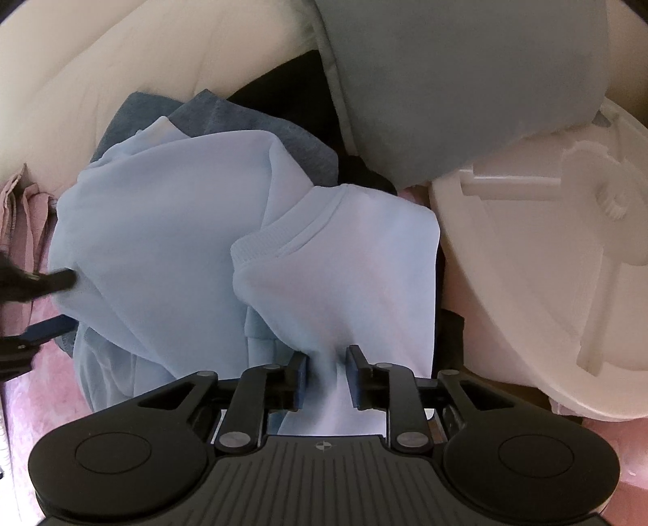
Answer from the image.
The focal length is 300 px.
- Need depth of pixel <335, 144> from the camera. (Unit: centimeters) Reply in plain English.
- In camera coordinates, pixel <335, 144> has a depth of 28 cm.
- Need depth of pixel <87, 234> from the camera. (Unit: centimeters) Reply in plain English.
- In camera coordinates, pixel <87, 234> has a depth of 17 cm.
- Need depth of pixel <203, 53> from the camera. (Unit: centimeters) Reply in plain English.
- In camera coordinates, pixel <203, 53> has a depth of 24 cm.
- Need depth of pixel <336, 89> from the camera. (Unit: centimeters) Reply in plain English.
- In camera coordinates, pixel <336, 89> has a depth of 23 cm.
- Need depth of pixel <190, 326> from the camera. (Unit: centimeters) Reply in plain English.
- In camera coordinates, pixel <190, 326> has a depth of 16 cm.
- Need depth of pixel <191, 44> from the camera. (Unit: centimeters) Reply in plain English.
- In camera coordinates, pixel <191, 44> has a depth of 23 cm.
